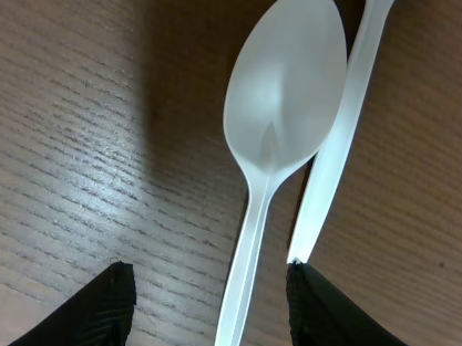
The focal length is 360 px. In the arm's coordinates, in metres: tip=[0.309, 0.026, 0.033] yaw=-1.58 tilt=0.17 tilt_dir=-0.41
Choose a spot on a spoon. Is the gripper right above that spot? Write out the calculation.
Spoon: at (286, 83)
Where the gripper would land: (196, 207)
Error right in the picture ≈ 0.030 m
Error up in the picture ≈ 0.049 m
Picture right, in the arm's axes = (cos(yaw), sin(yaw)) = (cos(-1.58), sin(-1.58)) = (-0.009, -1.000)
Picture up, in the arm's axes = (-sin(yaw), cos(yaw)) = (1.000, -0.009)
Move = error right × picture right + error up × picture up = 0.030 × (-0.009, -1.000) + 0.049 × (1.000, -0.009) = (0.049, -0.030) m
Goal = tip + move = (0.309, 0.026) + (0.049, -0.030) = (0.358, -0.004) m
Distance to move = √(0.049² + (-0.030)²) = 0.057 m
Lined up (within 0.02 m)? 0.057 ≥ 0.02, so no
